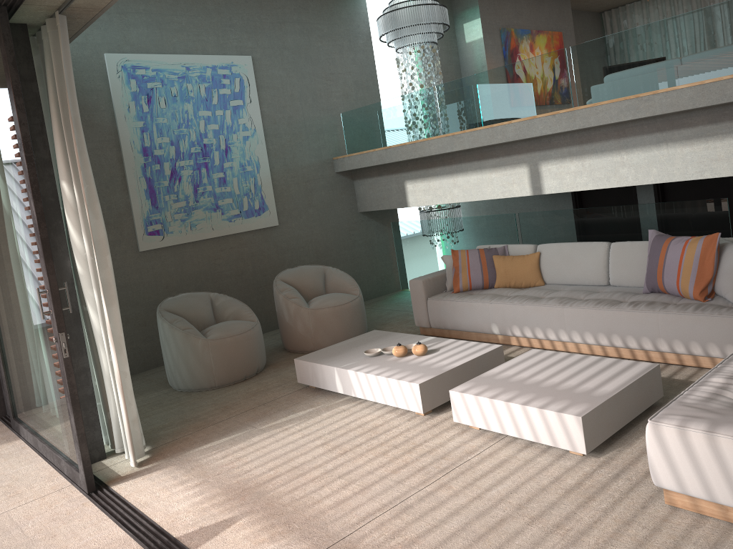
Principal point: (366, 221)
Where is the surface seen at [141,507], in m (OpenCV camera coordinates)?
(-1.25, 1.59, 3.51)

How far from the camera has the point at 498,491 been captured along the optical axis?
3103 millimetres

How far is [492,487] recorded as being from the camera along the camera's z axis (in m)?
3.15

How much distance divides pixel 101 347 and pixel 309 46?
5073mm

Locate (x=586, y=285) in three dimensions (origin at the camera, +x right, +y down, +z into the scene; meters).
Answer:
(1.95, 0.57, 5.60)

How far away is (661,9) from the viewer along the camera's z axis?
12.1 metres

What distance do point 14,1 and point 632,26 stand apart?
38.9ft

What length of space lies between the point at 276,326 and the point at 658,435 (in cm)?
545

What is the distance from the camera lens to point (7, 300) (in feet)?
15.5

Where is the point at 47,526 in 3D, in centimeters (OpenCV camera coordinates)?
(-176, 169, 350)

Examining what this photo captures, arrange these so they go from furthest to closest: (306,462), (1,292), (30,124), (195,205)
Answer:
(195,205) → (1,292) → (30,124) → (306,462)

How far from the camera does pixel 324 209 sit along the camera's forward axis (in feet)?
26.8

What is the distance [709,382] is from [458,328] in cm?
294

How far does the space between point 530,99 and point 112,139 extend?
4.22 meters

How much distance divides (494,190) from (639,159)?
1618 millimetres

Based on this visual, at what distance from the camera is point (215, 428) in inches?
180

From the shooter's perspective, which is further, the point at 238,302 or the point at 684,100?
the point at 238,302

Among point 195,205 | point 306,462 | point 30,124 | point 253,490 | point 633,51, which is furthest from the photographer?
point 195,205

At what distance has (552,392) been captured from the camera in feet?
11.8

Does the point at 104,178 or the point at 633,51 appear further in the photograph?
the point at 104,178

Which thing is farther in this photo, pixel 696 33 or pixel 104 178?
pixel 104 178

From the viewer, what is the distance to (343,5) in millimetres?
8555

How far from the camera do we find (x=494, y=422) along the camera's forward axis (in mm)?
3666
